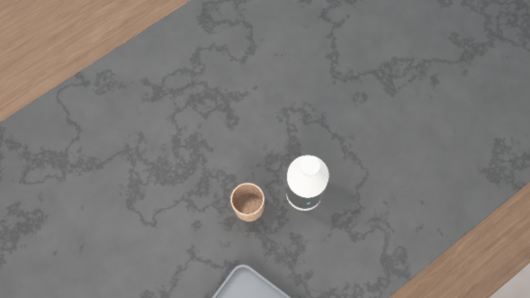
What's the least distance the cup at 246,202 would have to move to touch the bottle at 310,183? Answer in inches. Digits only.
1.7
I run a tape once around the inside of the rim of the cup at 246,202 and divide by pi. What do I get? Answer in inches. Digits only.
2.1
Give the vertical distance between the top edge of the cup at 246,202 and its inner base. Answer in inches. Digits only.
2.3
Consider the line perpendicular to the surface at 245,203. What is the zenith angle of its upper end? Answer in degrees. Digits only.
0
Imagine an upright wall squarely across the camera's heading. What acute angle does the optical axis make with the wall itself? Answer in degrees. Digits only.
19
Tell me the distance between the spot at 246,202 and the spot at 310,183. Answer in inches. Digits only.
7.0
